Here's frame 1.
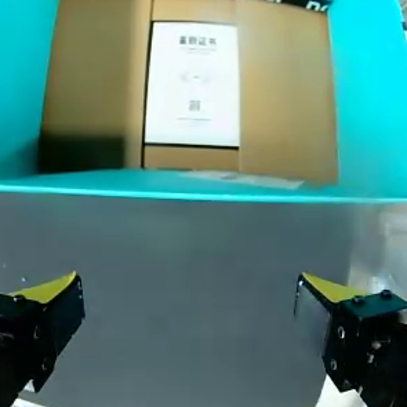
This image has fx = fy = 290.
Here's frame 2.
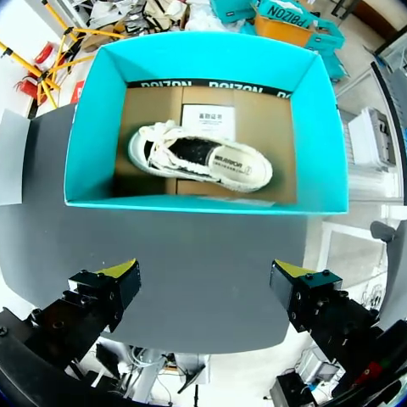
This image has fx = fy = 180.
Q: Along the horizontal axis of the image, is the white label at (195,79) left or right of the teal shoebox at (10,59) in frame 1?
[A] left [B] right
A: [B]
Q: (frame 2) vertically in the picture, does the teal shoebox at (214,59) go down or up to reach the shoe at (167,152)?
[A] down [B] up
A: [A]
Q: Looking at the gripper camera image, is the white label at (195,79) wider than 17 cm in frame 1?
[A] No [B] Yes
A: [A]
